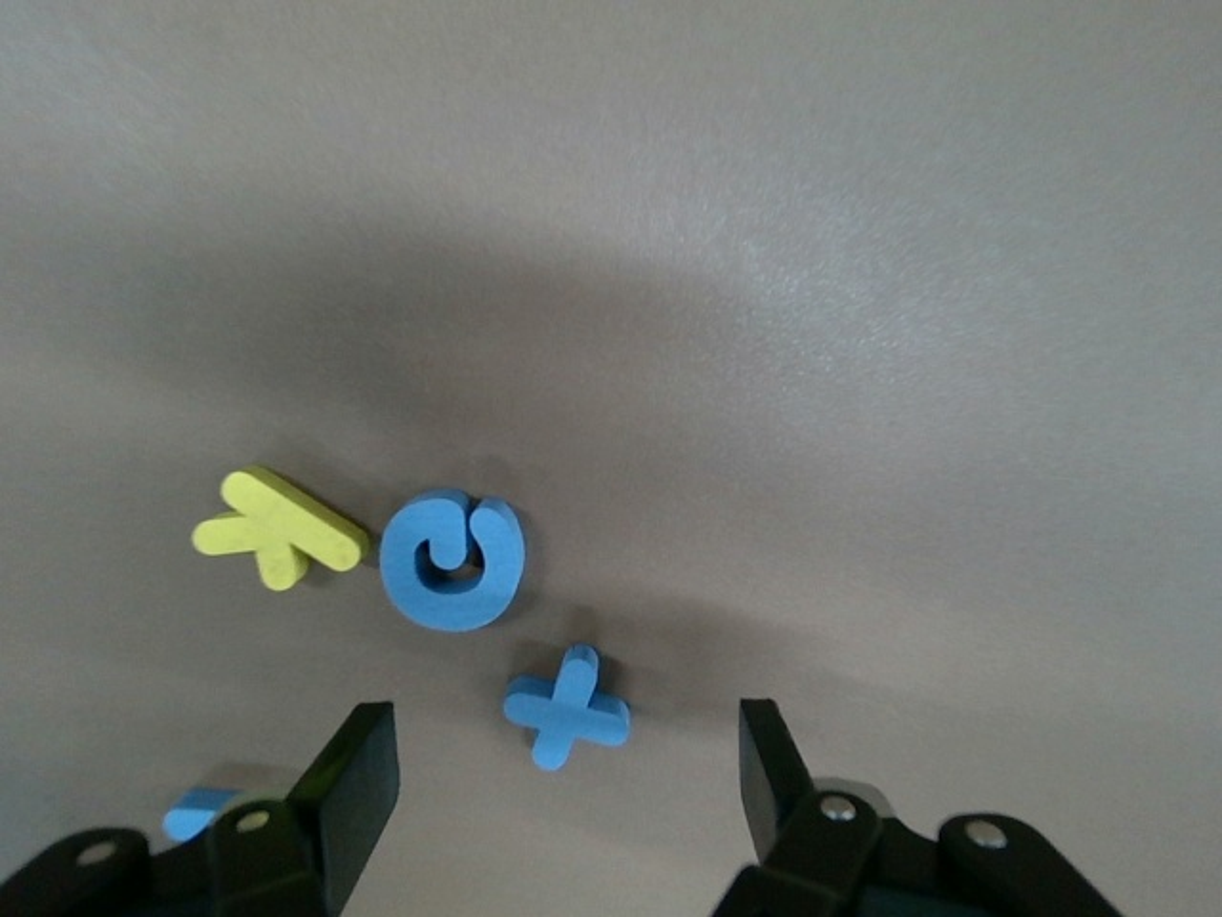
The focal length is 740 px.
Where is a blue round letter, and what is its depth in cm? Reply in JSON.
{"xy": [449, 558], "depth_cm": 16.4}
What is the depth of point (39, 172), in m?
0.154
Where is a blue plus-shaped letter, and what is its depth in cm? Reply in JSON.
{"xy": [566, 705], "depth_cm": 17.1}
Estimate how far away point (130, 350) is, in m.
0.161
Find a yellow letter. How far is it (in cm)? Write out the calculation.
Pixel: (279, 532)
Edges: (262, 578), (309, 493)
Size in the image = sqrt((309 - 262)^2 + (578 - 493)^2) = 97 px
Actual size: about 2.2 cm
Distance = focal length * actual size / size in the image = 740 * 2.2 / 97 = 16.8 cm
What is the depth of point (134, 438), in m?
0.165
